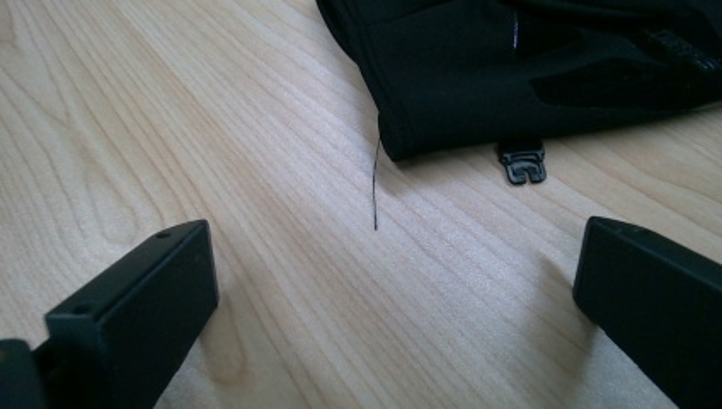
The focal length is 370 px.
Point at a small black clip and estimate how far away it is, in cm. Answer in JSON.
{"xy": [520, 154], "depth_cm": 11.5}
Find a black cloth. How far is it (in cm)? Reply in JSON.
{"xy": [487, 70], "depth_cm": 11.9}
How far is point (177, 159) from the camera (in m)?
0.116
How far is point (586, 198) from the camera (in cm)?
11.0
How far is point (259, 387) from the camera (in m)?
0.087
